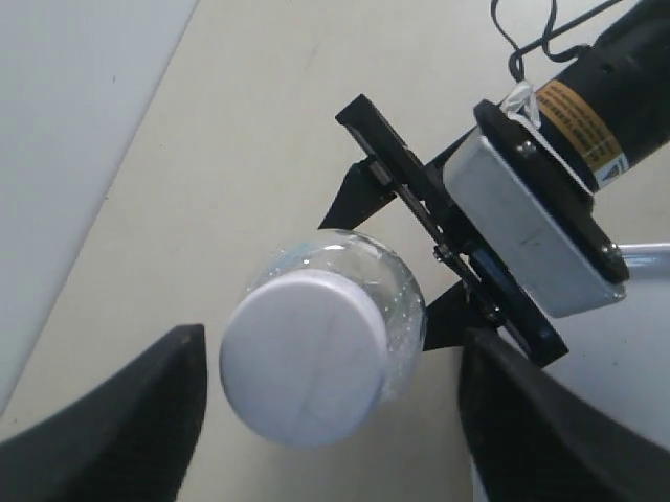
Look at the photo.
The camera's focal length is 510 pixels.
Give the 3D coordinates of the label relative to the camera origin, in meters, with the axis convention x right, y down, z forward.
(0.101, -0.053, 0.226)

